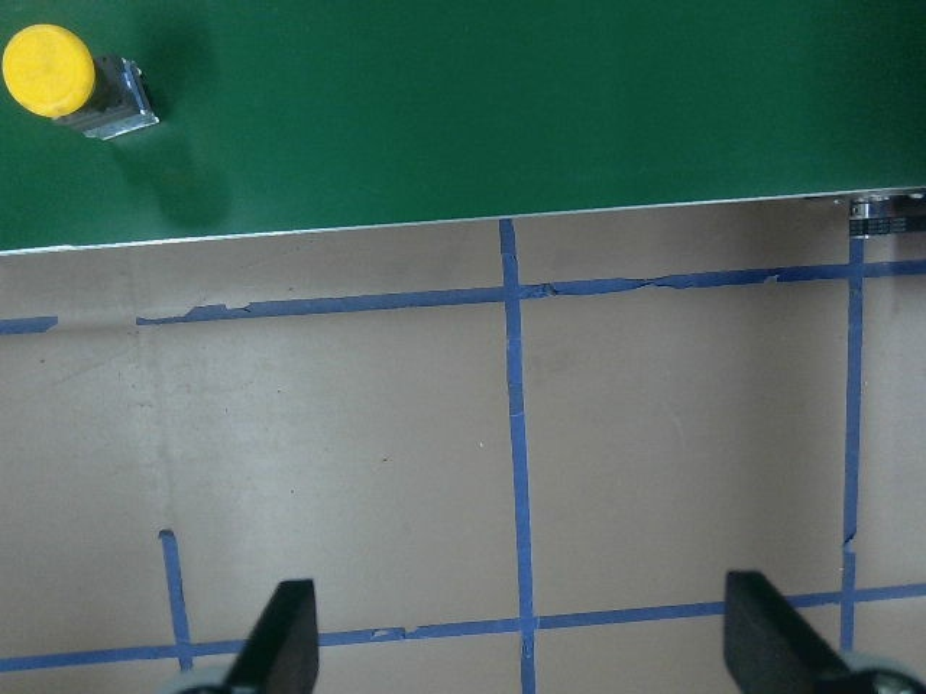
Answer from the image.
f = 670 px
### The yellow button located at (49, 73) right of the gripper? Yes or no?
No.

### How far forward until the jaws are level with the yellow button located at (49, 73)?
Estimated 15.5 cm.

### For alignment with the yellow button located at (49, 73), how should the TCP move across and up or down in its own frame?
Go 19.7 cm left and 16.3 cm up.

